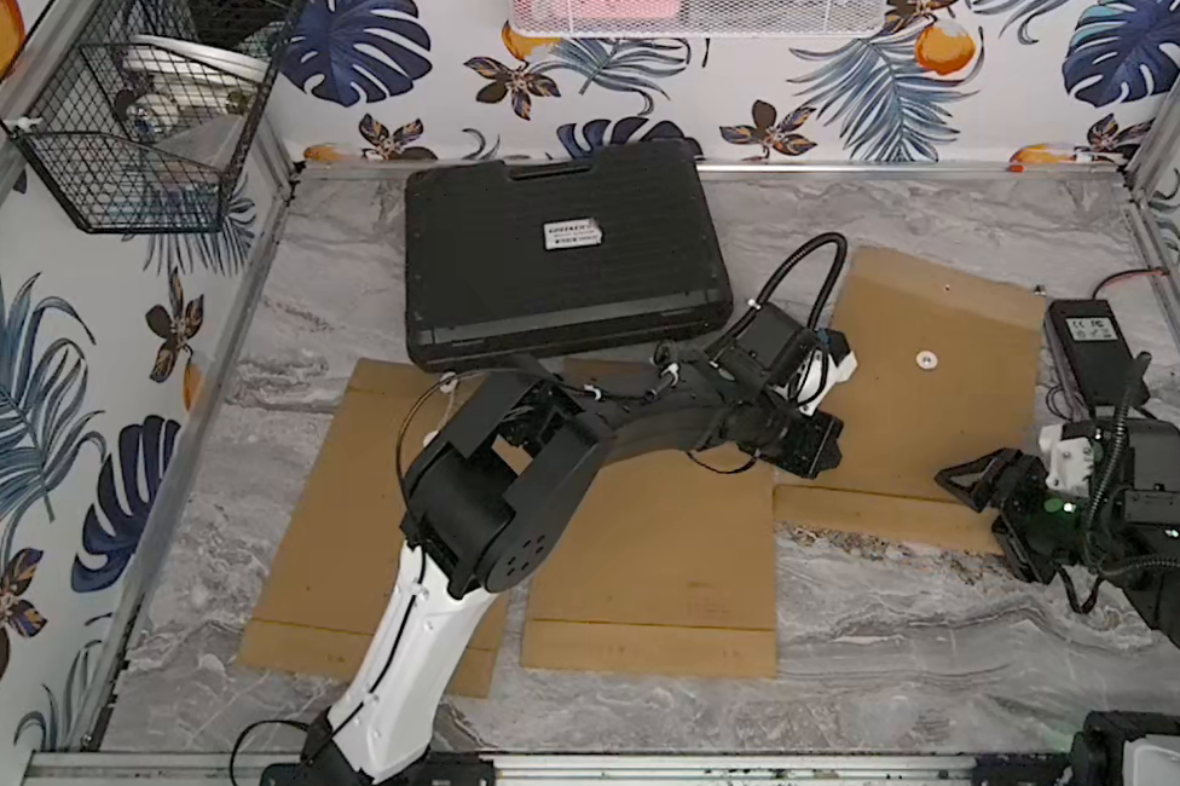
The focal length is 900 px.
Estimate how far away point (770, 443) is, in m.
0.855
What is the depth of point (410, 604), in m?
0.591
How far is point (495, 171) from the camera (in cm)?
113.0
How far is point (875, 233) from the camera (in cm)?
117.4
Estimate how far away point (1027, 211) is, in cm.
120.5
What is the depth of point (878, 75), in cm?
116.3
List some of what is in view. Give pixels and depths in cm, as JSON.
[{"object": "black wire basket", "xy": [129, 99], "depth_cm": 85.5}, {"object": "black power adapter brick", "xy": [1105, 369], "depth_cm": 102.0}]
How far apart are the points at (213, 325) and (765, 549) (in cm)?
72.8
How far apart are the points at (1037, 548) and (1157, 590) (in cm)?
15.9
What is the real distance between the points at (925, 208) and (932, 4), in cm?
26.7
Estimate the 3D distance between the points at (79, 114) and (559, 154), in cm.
61.1
